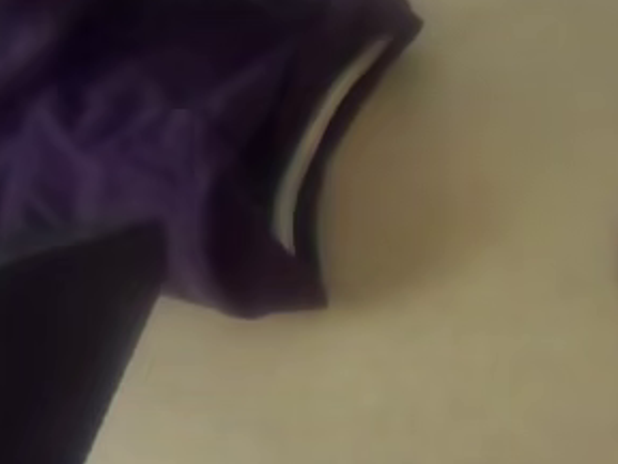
[request] Give me the range from the camera to the point at [300, 415]. Tell me briefly.
[reply] About 277 mm.
[request] Let me know the depth of the pale strip @ [291, 197]. Tell me briefly.
[reply] Maybe 327 mm.
[request] what is distance of the point at [471, 135] to the camera
Answer in a sentence.
[reply] I'd estimate 348 mm.
[request] I need to know if the point at [574, 319] is closer than 650 mm to the camera.
[reply] Yes
[request] What is the distance between the camera and the point at [527, 217]? Answer in a sentence.
[reply] The depth is 317 mm.
[request] Please compute the straight-line distance between the point at [574, 319] and the pale strip @ [291, 197]. Tell me briefly.
[reply] Somewhere around 132 mm.
